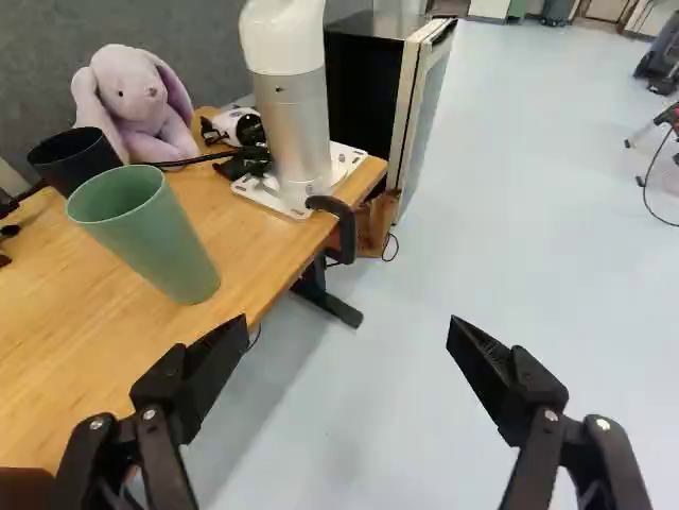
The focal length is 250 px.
If pixels are streamed from the bottom row upward, does the green cup at (160, 242) arrive before the plush toy at (133, 102)? Format: JSON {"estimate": "yes"}
If both were identical tools, which would look smaller to this wrist camera, the plush toy at (133, 102) or the black cup at (76, 160)? Format: JSON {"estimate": "the plush toy"}
